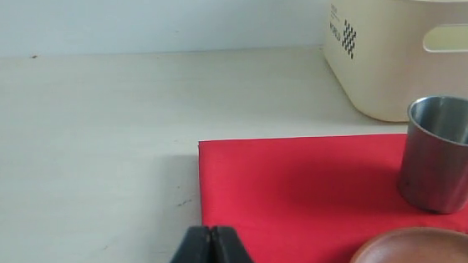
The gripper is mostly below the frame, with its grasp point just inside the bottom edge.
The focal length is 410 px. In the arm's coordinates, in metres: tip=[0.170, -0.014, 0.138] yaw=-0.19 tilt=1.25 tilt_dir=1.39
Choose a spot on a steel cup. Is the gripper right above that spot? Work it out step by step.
Steel cup: at (440, 154)
Where the gripper would land: below the picture
Gap right in the picture ≈ 0.171 m
Gap up in the picture ≈ 0.167 m
Picture right, in the arm's axes = (cos(yaw), sin(yaw)) = (cos(-0.19), sin(-0.19)) = (0.982, -0.189)
Picture up, in the arm's axes = (-sin(yaw), cos(yaw)) = (0.189, 0.982)
Move = gap right × picture right + gap up × picture up = 0.171 × (0.982, -0.189) + 0.167 × (0.189, 0.982) = (0.199, 0.132) m
New position = tip + move = (0.170, -0.014) + (0.199, 0.132) = (0.369, 0.118) m
Length of the move = √(0.199² + 0.132²) = 0.239 m
Lined up (within 0.02 m)? 0.239 ≥ 0.02, so no
